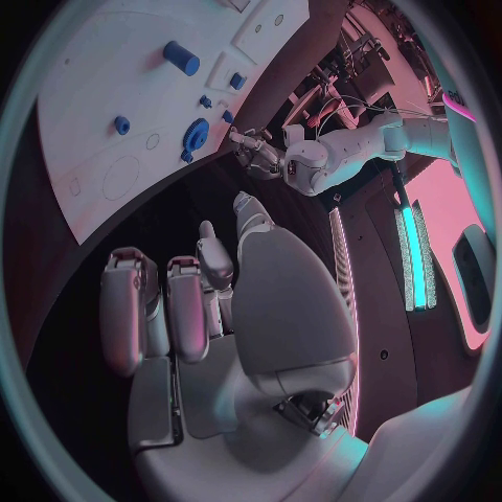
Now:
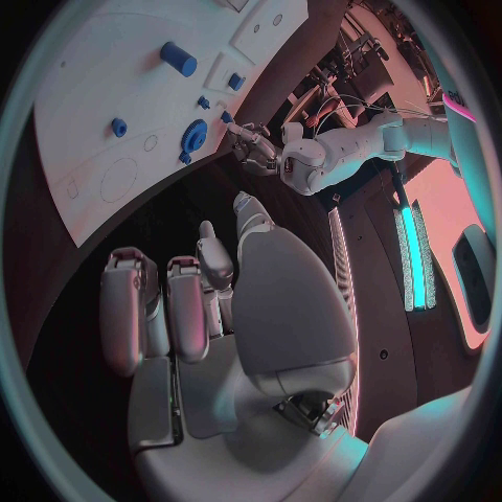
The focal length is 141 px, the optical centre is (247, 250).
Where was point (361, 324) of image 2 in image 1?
[361, 324]
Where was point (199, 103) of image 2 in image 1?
[201, 102]
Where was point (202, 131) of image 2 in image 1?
[203, 130]
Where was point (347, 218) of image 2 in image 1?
[348, 218]
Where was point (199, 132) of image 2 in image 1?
[200, 131]
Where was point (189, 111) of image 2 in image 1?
[191, 110]
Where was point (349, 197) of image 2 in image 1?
[350, 197]
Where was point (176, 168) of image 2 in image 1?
[177, 167]
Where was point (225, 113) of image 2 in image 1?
[226, 112]
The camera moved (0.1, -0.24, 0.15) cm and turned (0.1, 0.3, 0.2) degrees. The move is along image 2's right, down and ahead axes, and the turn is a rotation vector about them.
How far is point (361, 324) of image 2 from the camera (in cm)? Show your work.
Same point in image 1: (361, 324)
Lens distortion: too large to triangulate
Depth by eye ≈ 103.8 cm
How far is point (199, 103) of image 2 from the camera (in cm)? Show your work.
Same point in image 1: (201, 102)
Lens distortion: too large to triangulate
Depth by eye ≈ 17.1 cm
